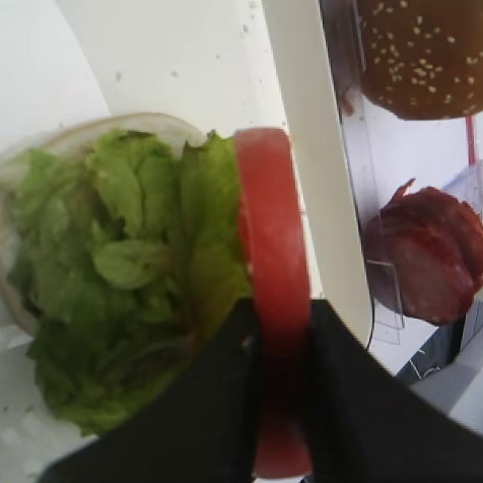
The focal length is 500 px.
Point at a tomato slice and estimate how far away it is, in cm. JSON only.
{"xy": [271, 230], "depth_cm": 10.3}
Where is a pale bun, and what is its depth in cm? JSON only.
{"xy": [444, 58], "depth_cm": 20.0}
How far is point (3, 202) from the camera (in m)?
0.141
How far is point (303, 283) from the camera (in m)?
0.105
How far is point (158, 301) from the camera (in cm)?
13.3
